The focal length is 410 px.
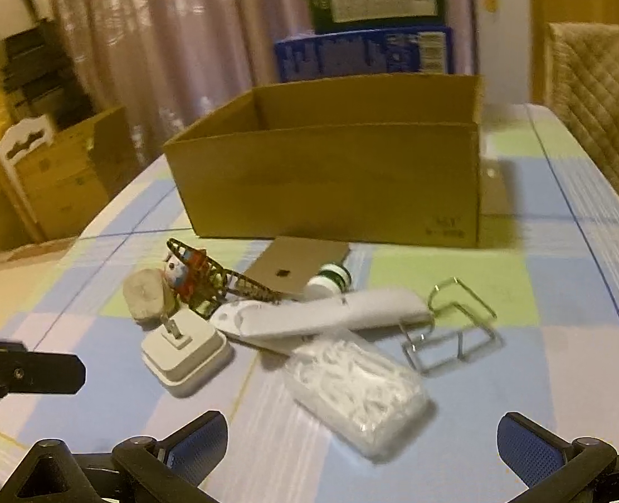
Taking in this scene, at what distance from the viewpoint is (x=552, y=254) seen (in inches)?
14.08

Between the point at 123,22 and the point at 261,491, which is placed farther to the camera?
the point at 123,22

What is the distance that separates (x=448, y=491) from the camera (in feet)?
0.658

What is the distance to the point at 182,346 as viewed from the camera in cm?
31.2

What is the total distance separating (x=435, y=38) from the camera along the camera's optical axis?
0.545 metres

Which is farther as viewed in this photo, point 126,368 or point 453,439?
point 126,368

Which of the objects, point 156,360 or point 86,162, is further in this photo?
point 86,162

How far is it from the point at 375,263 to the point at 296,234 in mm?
102

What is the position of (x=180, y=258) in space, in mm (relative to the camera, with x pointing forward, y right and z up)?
(385, -123, -4)

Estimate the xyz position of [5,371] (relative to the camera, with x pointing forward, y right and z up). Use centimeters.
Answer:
(13.9, -13.3, -4.4)

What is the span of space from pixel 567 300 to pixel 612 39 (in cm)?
64.2

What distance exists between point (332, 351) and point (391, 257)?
15.3 cm

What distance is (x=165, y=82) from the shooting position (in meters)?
1.751

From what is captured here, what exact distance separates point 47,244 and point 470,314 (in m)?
1.547

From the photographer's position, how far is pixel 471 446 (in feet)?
0.726

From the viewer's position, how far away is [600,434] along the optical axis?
7.84 inches

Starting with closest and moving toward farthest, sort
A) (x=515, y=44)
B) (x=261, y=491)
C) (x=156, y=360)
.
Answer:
(x=261, y=491)
(x=156, y=360)
(x=515, y=44)

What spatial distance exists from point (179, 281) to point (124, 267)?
0.162 metres

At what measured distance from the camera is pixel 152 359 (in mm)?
311

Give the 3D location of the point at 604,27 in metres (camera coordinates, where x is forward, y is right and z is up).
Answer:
(0.573, 0.536, 0.468)

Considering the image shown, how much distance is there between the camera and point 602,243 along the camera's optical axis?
358 mm

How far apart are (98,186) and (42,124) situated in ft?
1.897

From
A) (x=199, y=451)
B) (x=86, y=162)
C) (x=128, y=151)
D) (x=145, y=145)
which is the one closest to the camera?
(x=199, y=451)
